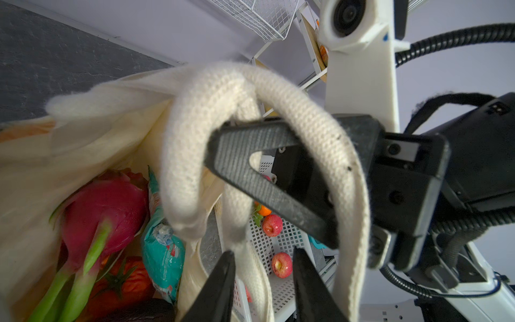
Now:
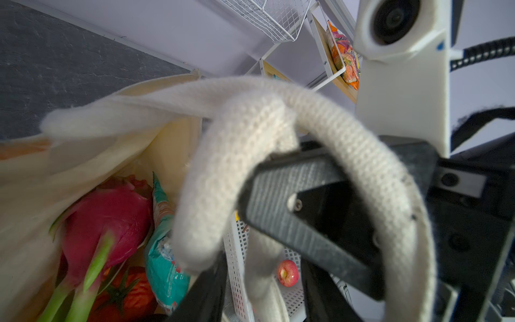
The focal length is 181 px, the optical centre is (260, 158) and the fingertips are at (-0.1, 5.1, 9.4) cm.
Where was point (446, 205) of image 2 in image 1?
[387, 167]
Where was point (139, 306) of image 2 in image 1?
[137, 291]
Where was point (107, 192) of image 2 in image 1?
[104, 183]
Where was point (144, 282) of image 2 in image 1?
[142, 270]
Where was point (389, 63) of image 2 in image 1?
[349, 53]
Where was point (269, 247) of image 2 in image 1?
[239, 200]
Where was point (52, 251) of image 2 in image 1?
[52, 240]
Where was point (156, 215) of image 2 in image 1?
[151, 205]
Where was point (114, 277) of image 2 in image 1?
[112, 265]
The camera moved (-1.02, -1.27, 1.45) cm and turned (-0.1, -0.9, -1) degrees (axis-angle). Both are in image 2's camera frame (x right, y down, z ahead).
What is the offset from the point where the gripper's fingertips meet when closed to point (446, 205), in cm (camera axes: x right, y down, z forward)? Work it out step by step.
In image 1: (387, 167)
Lens distortion: small
With the camera's turn undone = (387, 167) rotated by (0.1, 0.9, 1) degrees = (391, 169)
Disparity in x = 391 − 446 = -55 px
Pixels from centre = 391 − 260 = 131 px
Depth = (focal length × move right − pixels from centre × move ahead) ÷ disparity = (181 × (-1.02) − 131 × 1.45) ÷ (-55) = (-184.62 − 189.95) ÷ (-55) = -374.57 ÷ (-55) = 6.8 cm
Right of the camera ≈ 7.0 cm
Down from the camera ≈ 1.6 cm
Offset = (right, down, depth) − fingertips = (7.0, 1.6, 6.8) − (-0.1, 5.1, 9.4) = (7.1, -3.5, -2.6) cm
Would closing now pinch that exact spot? no
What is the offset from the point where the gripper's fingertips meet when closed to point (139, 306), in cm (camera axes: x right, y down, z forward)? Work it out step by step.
In image 1: (137, 291)
Lens distortion: small
With the camera's turn undone = (137, 291) rotated by (0.1, 0.9, 1) degrees = (139, 287)
Disparity in y = 287 − 306 = -19 px
Pixels from centre = 287 − 158 = 129 px
Depth = (focal length × move down − pixels from centre × move ahead) ÷ disparity = (181 × (-1.27) − 129 × 1.45) ÷ (-19) = (-229.87 − 187.05) ÷ (-19) = -416.92 ÷ (-19) = 21.9 cm
Right of the camera ≈ -14.8 cm
Down from the camera ≈ 16.7 cm
Offset = (right, down, depth) − fingertips = (-14.8, 16.7, 21.9) − (-0.1, 5.1, 9.4) = (-14.7, 11.6, 12.5) cm
Would closing now pinch that exact spot? no
